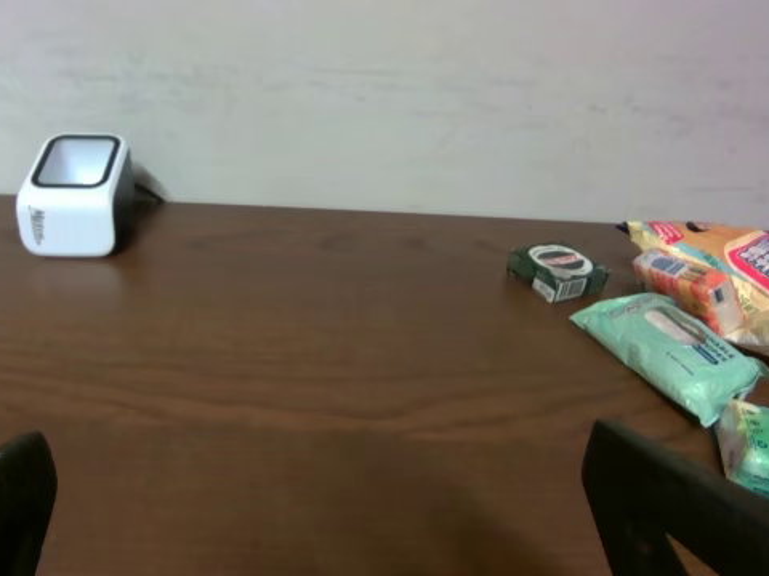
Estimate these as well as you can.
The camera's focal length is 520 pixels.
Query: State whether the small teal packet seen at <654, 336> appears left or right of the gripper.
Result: right
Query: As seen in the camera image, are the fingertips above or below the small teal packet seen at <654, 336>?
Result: below
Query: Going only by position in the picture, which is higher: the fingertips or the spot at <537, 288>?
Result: the spot at <537, 288>
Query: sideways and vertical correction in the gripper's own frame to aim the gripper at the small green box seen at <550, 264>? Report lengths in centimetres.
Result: right: 21.4 cm, then down: 10.5 cm
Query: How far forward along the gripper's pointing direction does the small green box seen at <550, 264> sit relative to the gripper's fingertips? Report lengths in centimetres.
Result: about 36.2 cm
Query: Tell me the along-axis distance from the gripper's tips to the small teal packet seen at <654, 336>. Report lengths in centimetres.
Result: about 25.5 cm
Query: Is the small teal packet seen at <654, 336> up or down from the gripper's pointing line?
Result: down
